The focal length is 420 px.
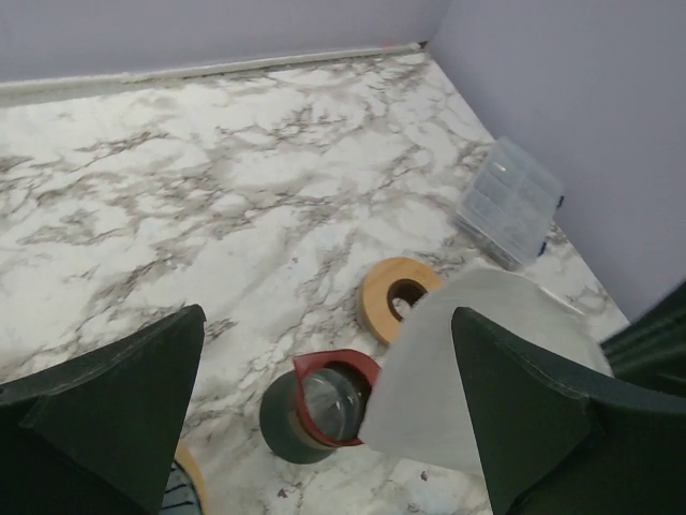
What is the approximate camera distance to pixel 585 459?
6.7 cm

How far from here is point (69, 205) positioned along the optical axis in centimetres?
43.5

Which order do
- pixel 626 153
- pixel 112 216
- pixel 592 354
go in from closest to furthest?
pixel 592 354 → pixel 112 216 → pixel 626 153

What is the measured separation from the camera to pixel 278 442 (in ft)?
1.258

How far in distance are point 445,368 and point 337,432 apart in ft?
0.634

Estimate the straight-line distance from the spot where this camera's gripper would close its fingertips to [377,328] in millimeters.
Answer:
332

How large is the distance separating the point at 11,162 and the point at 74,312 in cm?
18.2

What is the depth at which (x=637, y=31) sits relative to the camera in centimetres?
56.4

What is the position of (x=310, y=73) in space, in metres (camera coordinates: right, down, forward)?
(-0.057, -0.296, 0.655)

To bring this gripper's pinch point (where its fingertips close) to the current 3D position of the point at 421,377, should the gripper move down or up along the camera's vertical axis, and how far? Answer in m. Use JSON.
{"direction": "down", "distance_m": 0.028}

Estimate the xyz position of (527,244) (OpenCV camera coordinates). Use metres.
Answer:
(0.261, -0.027, 0.604)

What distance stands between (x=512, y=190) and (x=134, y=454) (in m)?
0.643

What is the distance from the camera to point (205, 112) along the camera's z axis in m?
0.550

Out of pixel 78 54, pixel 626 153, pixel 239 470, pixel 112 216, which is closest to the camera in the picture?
pixel 239 470

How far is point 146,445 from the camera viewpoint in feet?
0.346

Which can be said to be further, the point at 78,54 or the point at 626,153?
the point at 626,153

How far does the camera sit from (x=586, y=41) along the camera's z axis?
2.012ft

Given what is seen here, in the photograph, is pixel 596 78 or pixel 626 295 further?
pixel 626 295

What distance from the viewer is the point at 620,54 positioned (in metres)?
0.586

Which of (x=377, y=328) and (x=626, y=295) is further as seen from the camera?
(x=626, y=295)

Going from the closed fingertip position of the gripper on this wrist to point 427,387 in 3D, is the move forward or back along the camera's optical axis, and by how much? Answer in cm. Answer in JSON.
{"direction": "forward", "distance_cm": 2.5}

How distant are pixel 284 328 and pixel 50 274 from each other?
234mm

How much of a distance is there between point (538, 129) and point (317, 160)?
40.0 cm

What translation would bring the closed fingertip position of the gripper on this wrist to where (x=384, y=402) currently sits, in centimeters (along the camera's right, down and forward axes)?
(2.3, 4.3, 3.5)

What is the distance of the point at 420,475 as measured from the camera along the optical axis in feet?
1.459

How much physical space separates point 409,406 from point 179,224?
375mm

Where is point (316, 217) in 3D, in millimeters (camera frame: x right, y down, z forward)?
(-38, -58, 541)
